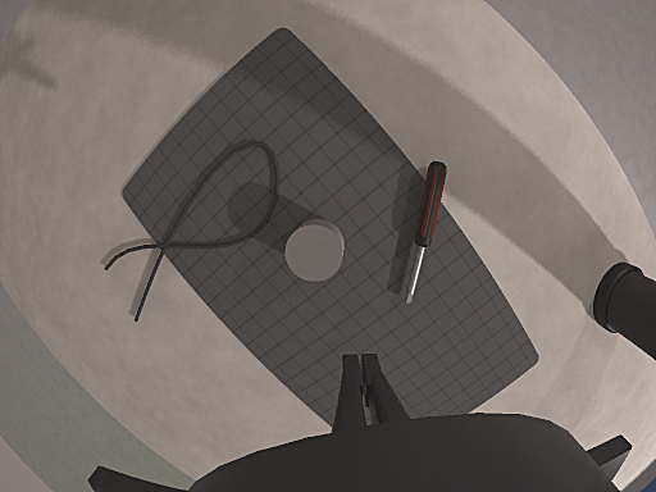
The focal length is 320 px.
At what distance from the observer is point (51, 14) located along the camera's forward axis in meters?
0.259

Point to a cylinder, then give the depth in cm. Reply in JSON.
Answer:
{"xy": [315, 250], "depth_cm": 26.4}

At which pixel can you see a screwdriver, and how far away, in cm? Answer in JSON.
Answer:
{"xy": [427, 219], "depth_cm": 27.2}

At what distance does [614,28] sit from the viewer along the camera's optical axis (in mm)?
724

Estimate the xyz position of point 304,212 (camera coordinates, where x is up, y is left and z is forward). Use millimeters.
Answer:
(32, 22, 296)

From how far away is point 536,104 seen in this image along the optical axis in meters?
0.256

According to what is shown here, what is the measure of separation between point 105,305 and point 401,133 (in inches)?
16.15

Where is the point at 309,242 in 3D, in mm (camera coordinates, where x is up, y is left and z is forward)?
(3, 15, 263)

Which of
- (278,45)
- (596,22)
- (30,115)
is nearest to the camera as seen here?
(278,45)

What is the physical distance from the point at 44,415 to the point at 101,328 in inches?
95.00

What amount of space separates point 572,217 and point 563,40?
3.572 feet

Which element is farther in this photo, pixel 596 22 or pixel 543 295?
pixel 596 22

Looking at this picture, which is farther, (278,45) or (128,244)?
(128,244)

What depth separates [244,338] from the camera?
330 mm

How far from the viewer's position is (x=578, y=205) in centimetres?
27.4

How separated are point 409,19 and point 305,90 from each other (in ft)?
0.422

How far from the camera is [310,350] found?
327mm

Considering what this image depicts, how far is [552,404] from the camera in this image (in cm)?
32.9

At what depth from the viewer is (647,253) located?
274mm
